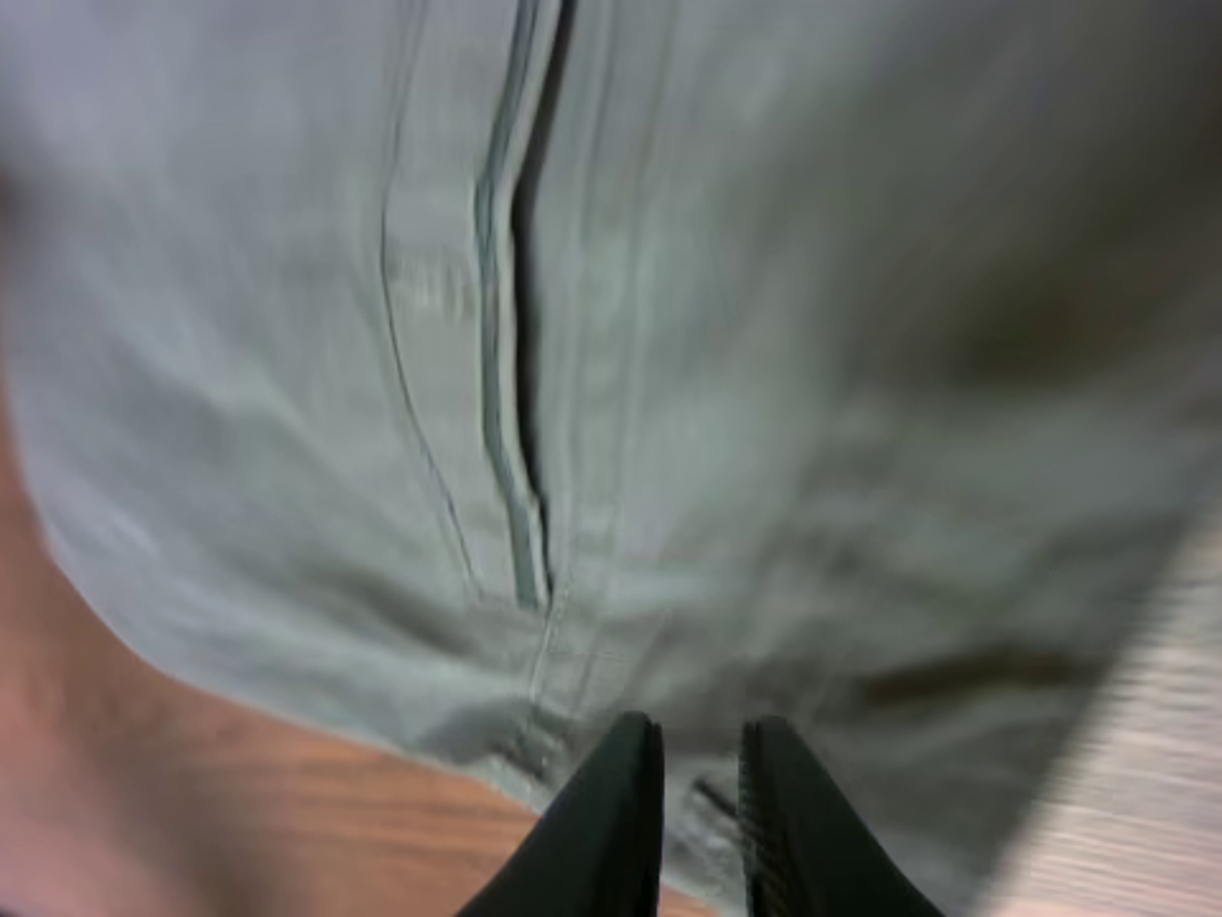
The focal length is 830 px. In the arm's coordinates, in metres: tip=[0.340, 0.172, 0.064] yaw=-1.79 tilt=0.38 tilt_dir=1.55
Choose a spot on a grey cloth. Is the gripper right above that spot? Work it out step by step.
Grey cloth: pixel (742, 434)
Where the gripper would land: (843, 470)
Gap right in the picture ≈ -0.020 m
Gap up in the picture ≈ 0.004 m
Picture right, in the arm's axes = (cos(yaw), sin(yaw)) = (cos(-1.79), sin(-1.79)) = (-0.217, -0.976)
Picture up, in the arm's axes = (-sin(yaw), cos(yaw)) = (0.976, -0.217)
Move = gap right * picture right + gap up * picture up = -0.020 * (-0.217, -0.976) + 0.004 * (0.976, -0.217) = (0.008, 0.019) m
Goal = tip + move = (0.340, 0.172) + (0.008, 0.019) = (0.348, 0.191) m
Distance to move = sqrt(0.008^2 + 0.019^2) = 0.021 m
Lined up (within 0.02 m)? 0.021 >= 0.02, so no
